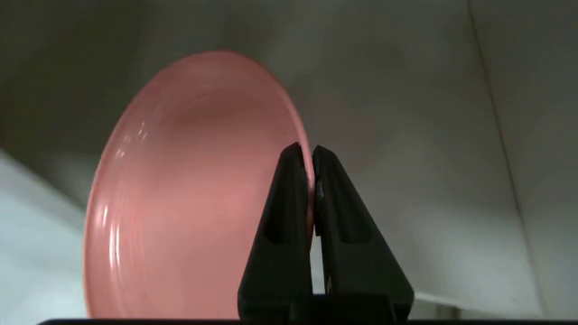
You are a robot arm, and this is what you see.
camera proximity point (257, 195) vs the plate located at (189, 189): point (257, 195)
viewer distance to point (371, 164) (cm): 28.6
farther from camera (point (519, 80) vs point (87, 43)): point (87, 43)
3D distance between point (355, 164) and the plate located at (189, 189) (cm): 17.2
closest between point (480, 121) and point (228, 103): point (228, 103)
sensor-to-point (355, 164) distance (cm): 28.8
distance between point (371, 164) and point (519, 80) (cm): 15.1
